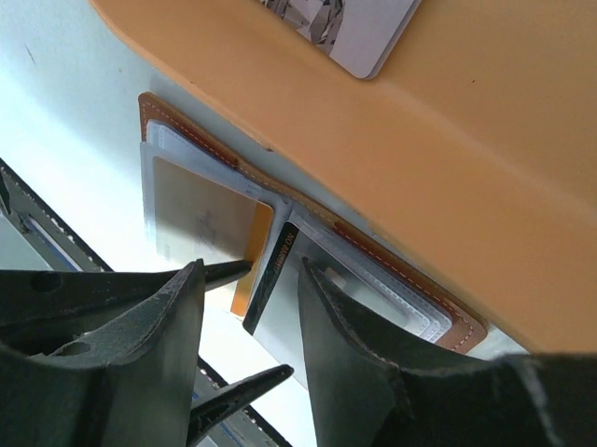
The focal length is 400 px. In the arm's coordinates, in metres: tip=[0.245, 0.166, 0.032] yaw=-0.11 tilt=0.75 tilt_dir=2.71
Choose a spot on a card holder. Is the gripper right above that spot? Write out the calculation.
Card holder: pixel (467, 332)
Spot straight below the gripper: (274, 249)
Gap right in the image ≈ 0.071 m
Gap up in the image ≈ 0.003 m
Image right, in the arm's axes = (cos(yaw), sin(yaw)) = (cos(-0.11), sin(-0.11)) = (0.994, -0.110)
Image up, in the arm's axes = (-sin(yaw), cos(yaw)) = (0.110, 0.994)
Move = gap right × image right + gap up × image up = 0.071 × (0.994, -0.110) + 0.003 × (0.110, 0.994) = (0.071, -0.005) m
Goal = tip + move = (0.245, 0.166) + (0.071, -0.005) = (0.316, 0.161) m
Length of the move = √(0.071² + (-0.005)²) = 0.071 m
Lined up (within 0.02 m)? 0.071 ≥ 0.02, so no
